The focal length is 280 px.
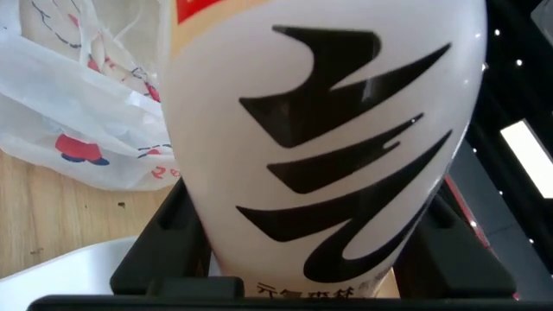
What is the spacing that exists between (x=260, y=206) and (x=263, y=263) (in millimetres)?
20

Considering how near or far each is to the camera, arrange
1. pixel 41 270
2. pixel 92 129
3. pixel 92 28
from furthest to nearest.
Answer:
pixel 92 28 → pixel 92 129 → pixel 41 270

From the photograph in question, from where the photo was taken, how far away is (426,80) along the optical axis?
51 mm

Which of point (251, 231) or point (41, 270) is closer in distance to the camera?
point (251, 231)

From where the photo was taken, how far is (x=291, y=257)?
70 mm

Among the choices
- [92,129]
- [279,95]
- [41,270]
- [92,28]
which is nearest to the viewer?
[279,95]

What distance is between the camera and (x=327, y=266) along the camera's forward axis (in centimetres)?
7.2

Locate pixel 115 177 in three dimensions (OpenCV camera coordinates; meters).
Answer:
(-0.107, 0.015, 0.188)

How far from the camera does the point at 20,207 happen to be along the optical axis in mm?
143

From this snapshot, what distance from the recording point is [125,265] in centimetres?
6.7

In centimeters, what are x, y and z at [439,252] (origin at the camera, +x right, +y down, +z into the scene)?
(4.2, 2.5, 7.1)

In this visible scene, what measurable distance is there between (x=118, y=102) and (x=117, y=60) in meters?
0.13

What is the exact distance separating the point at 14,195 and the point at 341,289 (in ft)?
0.55

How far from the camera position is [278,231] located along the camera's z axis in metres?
0.07

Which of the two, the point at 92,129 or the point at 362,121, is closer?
the point at 362,121

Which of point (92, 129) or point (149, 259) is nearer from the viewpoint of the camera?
point (149, 259)

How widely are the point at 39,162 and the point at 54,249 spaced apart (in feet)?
0.16

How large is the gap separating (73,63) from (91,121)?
0.114 feet

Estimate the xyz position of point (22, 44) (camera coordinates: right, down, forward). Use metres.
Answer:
(-0.130, -0.057, 0.144)

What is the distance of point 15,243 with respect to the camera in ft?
0.44

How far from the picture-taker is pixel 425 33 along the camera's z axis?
0.05 m

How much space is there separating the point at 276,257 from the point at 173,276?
2.5 cm

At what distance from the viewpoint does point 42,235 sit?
14.7 cm
